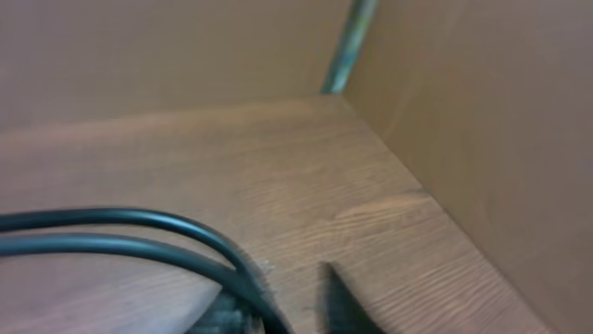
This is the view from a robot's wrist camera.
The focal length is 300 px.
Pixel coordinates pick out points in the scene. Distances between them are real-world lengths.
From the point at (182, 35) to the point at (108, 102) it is 21 cm.
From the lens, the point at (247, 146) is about 67 cm away.
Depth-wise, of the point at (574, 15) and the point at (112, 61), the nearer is the point at (574, 15).
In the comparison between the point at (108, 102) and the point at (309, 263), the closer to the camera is the point at (309, 263).
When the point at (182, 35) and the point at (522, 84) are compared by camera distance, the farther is the point at (182, 35).
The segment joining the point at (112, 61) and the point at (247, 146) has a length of 30 cm.
